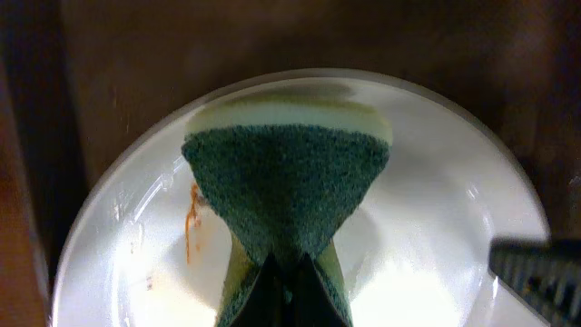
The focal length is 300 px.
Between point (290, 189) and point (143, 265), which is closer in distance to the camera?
point (290, 189)

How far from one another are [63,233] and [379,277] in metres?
0.13

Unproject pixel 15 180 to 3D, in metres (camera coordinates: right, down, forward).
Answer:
(-0.108, 0.006, 0.115)

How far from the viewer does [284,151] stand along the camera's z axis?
0.247 ft

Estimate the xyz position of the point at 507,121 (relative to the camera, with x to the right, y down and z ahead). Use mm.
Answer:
(95, -19, 128)

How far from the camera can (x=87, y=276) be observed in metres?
0.11

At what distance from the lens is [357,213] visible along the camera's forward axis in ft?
0.40

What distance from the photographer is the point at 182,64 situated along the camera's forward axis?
4.43 inches

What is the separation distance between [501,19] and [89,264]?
0.19 metres

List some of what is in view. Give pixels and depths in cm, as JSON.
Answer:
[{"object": "green sponge", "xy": [286, 177], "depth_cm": 7.6}]

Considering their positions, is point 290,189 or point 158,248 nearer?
point 290,189

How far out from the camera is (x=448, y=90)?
12.3 centimetres

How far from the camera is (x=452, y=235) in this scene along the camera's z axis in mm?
124

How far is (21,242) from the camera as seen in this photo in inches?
4.68

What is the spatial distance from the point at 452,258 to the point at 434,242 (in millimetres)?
12

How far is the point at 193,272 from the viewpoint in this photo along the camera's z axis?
119 mm

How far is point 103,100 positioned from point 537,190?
191 millimetres
